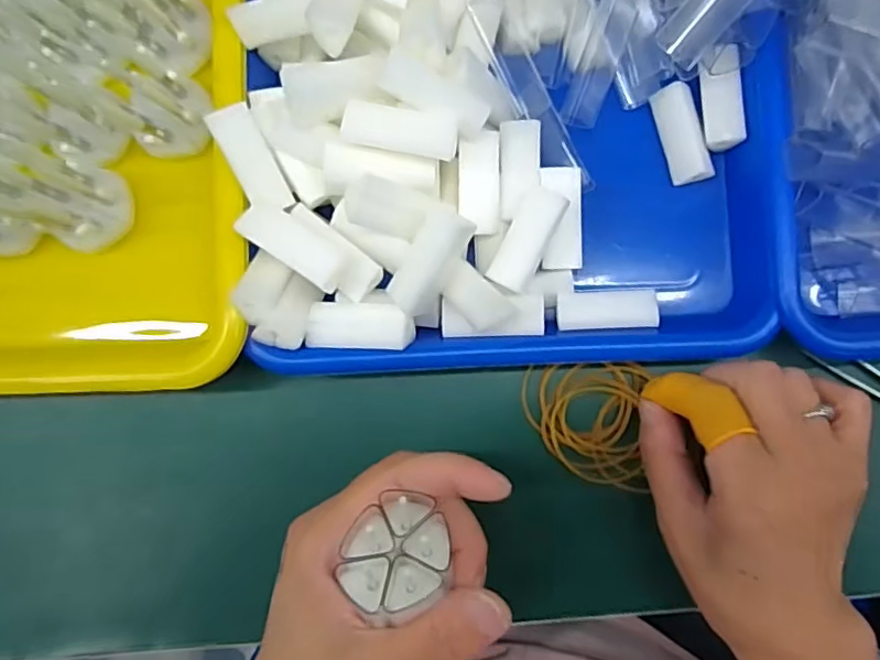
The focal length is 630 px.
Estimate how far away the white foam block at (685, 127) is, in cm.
29.7
